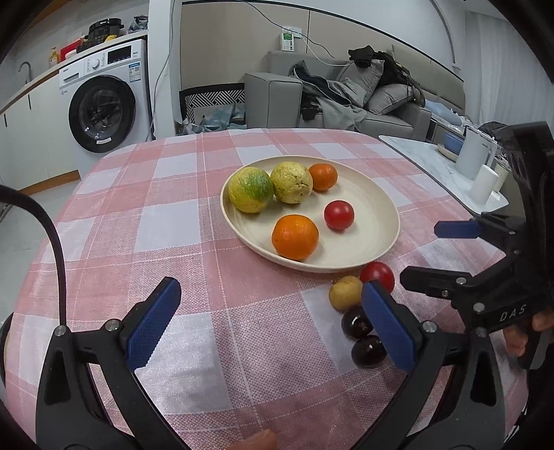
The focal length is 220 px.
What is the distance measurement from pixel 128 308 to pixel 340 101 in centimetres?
136.4

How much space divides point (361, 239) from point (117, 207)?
0.303 metres

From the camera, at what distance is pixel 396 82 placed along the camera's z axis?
48.46 inches

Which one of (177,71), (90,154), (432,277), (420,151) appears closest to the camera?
(432,277)

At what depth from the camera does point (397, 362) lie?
0.065 meters

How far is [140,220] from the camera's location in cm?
21.5

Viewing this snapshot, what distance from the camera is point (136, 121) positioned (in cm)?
95.0

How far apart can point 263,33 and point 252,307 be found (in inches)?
75.41

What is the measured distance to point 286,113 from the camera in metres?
1.026

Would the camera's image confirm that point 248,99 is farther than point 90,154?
Yes

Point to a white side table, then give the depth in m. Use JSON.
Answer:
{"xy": [435, 161], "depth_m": 0.729}

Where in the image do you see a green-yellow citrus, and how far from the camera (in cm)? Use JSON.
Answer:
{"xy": [251, 188], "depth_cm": 20.2}

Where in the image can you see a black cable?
(54, 235)

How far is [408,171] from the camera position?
37.4cm

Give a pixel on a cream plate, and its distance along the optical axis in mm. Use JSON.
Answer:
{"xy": [368, 242], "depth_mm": 212}

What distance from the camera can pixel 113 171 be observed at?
299 mm

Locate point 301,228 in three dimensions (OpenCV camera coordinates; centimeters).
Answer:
(2.0, 0.3, 17.6)

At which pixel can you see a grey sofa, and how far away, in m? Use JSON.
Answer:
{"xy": [381, 123], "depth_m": 1.207}

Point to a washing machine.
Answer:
(100, 102)

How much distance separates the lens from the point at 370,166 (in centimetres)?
36.3

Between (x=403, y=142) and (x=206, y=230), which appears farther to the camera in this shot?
(x=403, y=142)

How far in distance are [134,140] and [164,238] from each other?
1.204 metres

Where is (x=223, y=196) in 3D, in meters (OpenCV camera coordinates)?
(-0.054, -0.029, 0.214)
